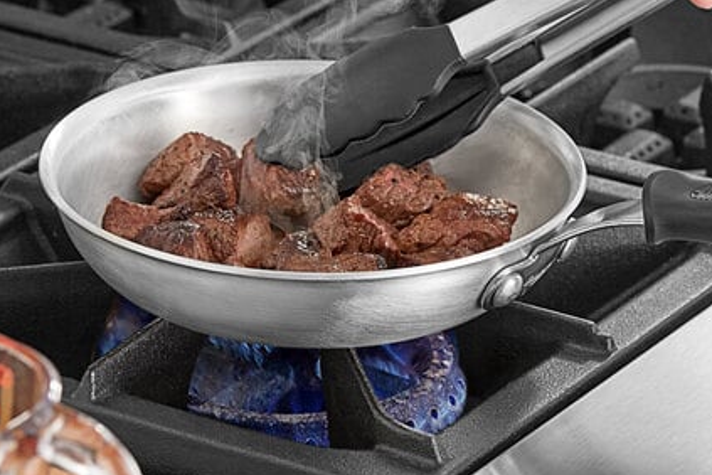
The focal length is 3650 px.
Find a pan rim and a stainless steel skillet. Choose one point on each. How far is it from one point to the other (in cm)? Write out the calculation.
Pan rim: pixel (261, 272), depth ~ 130.5 cm
Stainless steel skillet: pixel (416, 290), depth ~ 131.5 cm
Offset in the image plane ~ 5.6 cm
Depth offset = 131.5 - 130.5 = 1.0 cm
Straight-line distance = sqrt(offset in the image plane**2 + depth offset**2) = sqrt(5.6**2 + 1.0**2) = 5.7 cm
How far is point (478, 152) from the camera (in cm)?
147.3
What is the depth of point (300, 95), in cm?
144.3
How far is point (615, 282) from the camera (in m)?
1.47
